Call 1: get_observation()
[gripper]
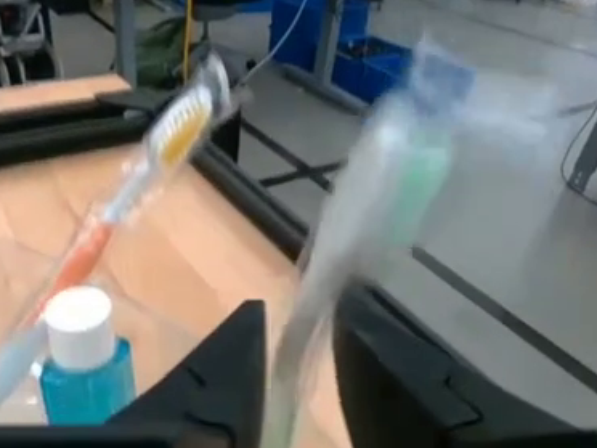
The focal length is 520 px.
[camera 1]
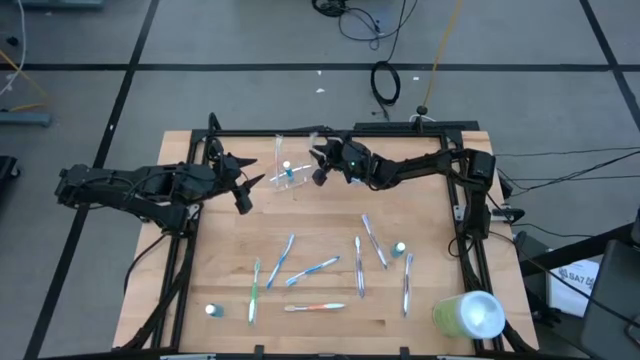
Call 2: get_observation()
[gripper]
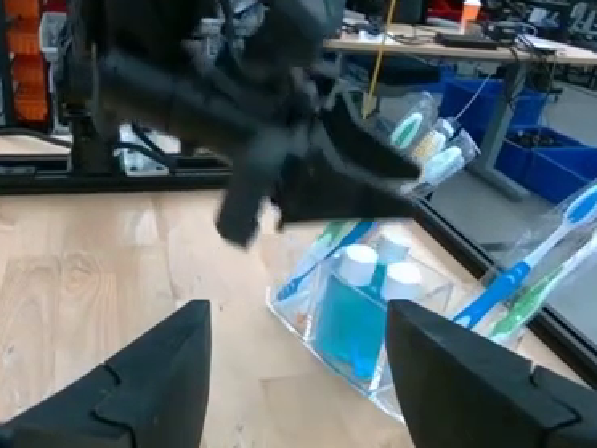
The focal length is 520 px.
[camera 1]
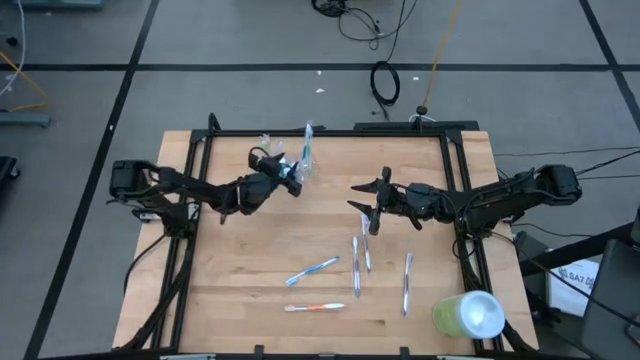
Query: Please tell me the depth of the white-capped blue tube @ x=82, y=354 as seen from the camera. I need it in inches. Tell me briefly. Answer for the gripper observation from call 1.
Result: Close to 6.7 inches.
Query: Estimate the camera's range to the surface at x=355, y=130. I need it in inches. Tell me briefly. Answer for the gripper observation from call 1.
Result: Approximately 106.4 inches.
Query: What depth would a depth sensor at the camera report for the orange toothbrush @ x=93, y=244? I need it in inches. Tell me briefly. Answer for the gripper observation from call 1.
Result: Somewhere near 7.8 inches.
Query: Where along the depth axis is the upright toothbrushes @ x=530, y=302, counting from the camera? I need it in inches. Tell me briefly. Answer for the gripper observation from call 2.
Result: Estimated at 13.0 inches.
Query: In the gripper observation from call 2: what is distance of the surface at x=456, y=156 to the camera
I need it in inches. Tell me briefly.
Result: It's 13.9 inches away.
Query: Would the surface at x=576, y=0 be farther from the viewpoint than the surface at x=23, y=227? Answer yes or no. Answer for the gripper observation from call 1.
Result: yes
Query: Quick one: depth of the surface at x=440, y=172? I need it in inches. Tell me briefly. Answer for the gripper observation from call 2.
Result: It's roughly 14.1 inches from the lens.
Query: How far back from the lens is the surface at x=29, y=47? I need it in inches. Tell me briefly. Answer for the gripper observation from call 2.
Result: Maybe 86.2 inches.
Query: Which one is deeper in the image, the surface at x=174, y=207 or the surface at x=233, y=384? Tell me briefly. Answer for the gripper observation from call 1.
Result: Looks like the surface at x=174, y=207.
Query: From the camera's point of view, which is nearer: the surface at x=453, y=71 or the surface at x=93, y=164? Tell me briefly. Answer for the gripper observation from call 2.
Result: The surface at x=93, y=164 is the nearer one.
